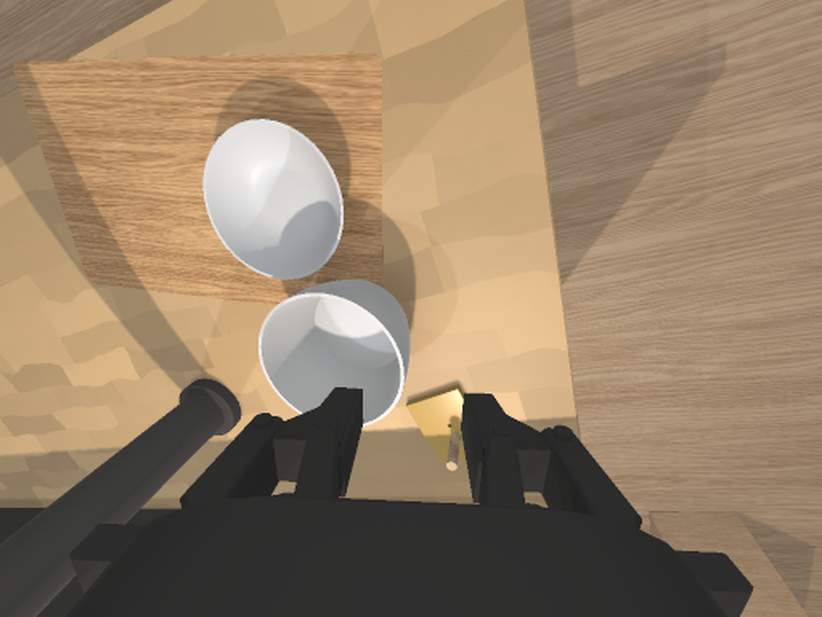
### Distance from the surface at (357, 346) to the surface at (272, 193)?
Approximately 19.6 centimeters

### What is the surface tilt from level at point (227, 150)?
Approximately 62°

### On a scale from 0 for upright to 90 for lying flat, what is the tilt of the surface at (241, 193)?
Approximately 46°

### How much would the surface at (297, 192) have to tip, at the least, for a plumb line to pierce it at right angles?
Approximately 0°

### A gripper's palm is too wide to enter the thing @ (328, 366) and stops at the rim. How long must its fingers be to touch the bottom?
Approximately 8.6 centimeters

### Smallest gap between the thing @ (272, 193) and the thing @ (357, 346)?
Approximately 1.3 centimeters

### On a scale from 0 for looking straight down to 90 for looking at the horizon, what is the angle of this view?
Approximately 26°

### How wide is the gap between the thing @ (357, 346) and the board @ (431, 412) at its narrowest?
Approximately 5.1 centimeters

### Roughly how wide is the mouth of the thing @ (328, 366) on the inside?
Approximately 14.4 centimeters

